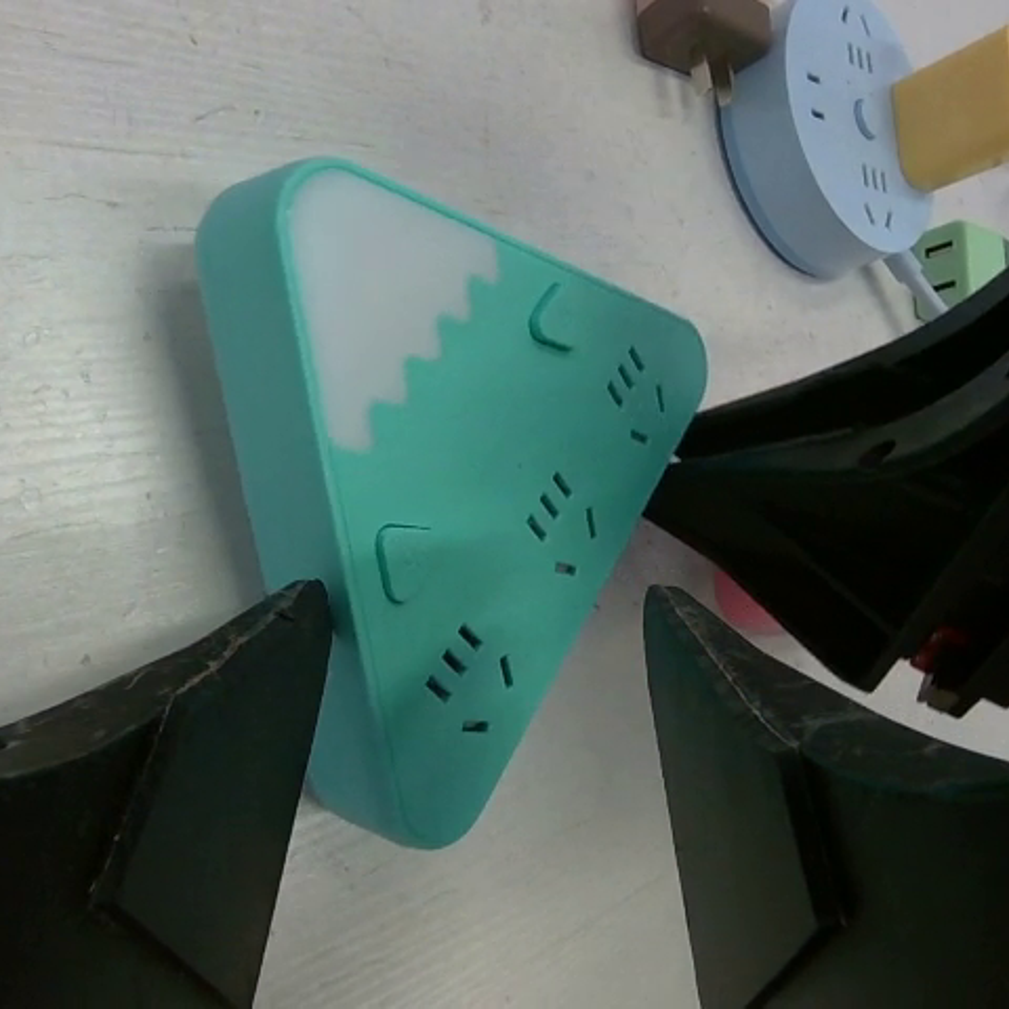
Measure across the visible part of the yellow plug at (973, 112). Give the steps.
True size ≈ 4.3 cm
Edge pixels: (952, 54), (993, 166)
Size in pixels = √((993 − 952)² + (166 − 54)²) = 119 px
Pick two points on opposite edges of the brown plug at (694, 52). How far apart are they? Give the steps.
True size ≈ 4.3 cm
Edge pixels: (642, 52), (766, 52)
Size in pixels = 766 − 642 = 124 px
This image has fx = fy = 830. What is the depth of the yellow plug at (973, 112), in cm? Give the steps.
Distance = focal length × true size ÷ size in pixels = 830 × 4.3 ÷ 119 = 30.0 cm
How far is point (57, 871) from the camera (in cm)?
6.5
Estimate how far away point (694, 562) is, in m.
0.27
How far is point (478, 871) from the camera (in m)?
0.21
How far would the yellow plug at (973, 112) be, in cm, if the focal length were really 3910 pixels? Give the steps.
Distance = focal length × true size ÷ size in pixels = 3910 × 4.3 ÷ 119 = 141.3 cm
